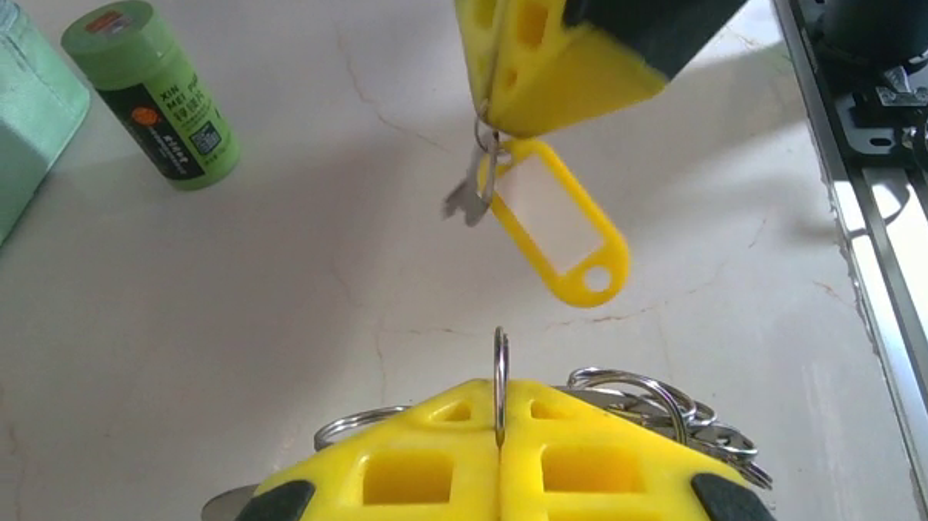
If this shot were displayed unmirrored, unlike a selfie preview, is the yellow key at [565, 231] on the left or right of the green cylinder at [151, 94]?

right

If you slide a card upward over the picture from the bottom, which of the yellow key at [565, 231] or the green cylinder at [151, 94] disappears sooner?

the yellow key

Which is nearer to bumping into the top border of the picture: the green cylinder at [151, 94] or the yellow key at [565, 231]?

the green cylinder

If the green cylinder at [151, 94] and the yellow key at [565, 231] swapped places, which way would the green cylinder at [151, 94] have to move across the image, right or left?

right

